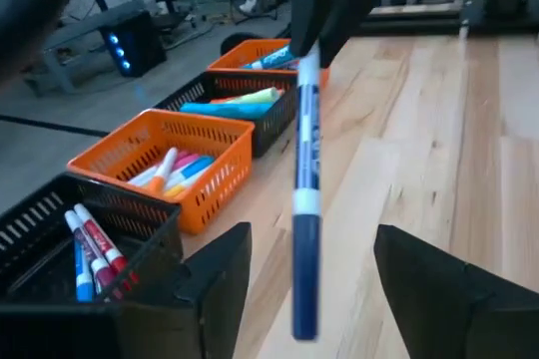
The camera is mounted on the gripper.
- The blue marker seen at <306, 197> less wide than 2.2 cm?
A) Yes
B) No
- A
